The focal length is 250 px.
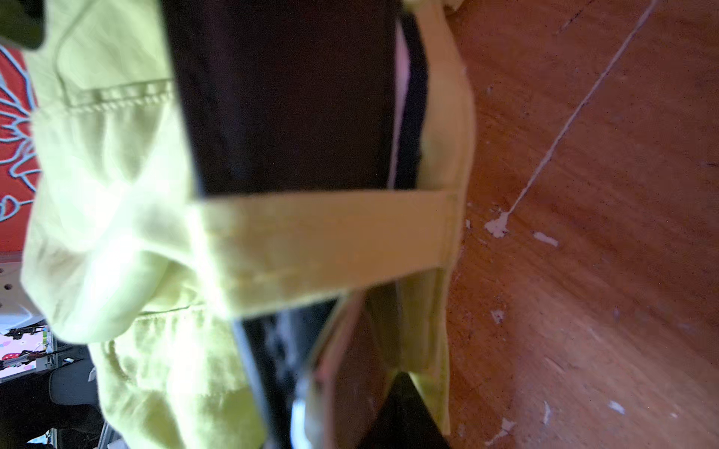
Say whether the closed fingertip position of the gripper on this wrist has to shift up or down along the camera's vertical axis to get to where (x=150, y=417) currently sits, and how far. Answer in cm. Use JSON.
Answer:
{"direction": "down", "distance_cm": 3.4}

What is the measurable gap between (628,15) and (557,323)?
0.419 feet

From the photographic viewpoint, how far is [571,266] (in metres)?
0.115

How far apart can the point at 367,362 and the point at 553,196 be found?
0.387 ft

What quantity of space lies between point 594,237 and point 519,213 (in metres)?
0.029

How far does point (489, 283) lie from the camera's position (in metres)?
0.135

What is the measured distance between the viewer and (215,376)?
0.107 m

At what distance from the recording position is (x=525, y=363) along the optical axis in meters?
0.125

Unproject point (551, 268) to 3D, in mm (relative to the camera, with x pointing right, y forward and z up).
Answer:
(95, 119, -21)

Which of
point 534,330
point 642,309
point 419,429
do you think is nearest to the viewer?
point 419,429

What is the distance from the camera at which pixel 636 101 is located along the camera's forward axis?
4.08 inches

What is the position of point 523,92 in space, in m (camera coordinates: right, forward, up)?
(0.087, 0.128, 0.061)

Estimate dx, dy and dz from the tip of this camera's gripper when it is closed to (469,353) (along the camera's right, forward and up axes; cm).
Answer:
(6.5, 4.6, -1.9)

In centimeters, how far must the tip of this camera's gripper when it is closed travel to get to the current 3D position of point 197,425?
7.7

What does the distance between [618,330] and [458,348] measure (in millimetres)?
69

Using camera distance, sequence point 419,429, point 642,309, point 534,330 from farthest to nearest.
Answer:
point 534,330 > point 642,309 > point 419,429

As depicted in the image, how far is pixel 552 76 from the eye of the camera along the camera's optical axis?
12.1cm

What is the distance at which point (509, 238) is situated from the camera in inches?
5.13

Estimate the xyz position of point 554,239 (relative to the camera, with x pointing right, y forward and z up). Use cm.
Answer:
(9.6, 11.9, -0.8)

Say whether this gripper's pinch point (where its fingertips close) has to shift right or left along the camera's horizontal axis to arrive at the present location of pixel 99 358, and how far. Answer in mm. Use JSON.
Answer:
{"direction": "left", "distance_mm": 121}

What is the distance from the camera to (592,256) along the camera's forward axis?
11.1 cm

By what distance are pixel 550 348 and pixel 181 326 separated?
0.170m

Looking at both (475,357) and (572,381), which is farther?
(475,357)

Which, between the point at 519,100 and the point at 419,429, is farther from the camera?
the point at 519,100

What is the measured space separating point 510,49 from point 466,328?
14.2 cm

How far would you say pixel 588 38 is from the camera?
11.3cm
